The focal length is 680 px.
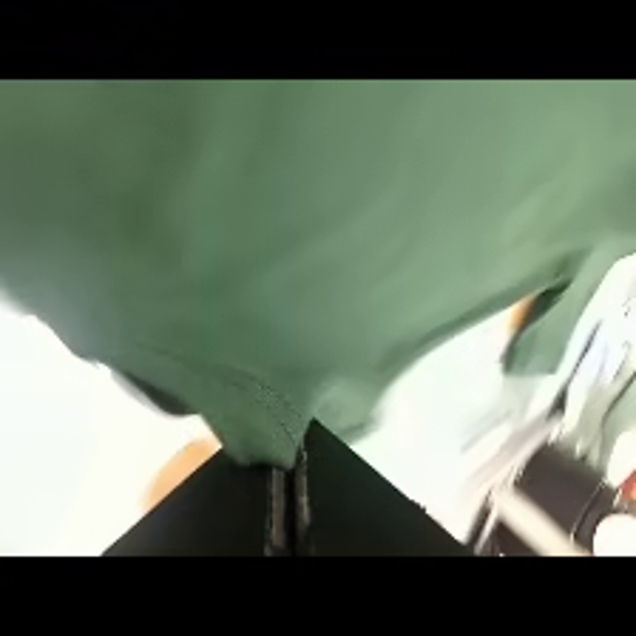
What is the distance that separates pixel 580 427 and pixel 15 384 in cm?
75.9

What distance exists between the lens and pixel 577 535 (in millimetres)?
657

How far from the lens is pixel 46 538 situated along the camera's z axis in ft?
0.652

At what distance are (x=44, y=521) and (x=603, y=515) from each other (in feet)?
1.987

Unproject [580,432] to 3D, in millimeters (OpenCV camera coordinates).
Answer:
(334, 123, 802)

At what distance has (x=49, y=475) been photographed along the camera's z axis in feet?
0.618

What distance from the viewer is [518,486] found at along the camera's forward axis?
27.31 inches

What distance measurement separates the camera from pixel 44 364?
168mm

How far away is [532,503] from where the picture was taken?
2.240 ft

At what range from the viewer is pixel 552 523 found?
26.31 inches

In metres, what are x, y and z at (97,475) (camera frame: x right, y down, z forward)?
(-0.059, 0.044, 0.202)

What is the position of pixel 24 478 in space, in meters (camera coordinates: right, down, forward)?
(-0.073, 0.040, 0.182)

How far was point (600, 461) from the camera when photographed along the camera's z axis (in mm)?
798

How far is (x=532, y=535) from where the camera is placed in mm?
676
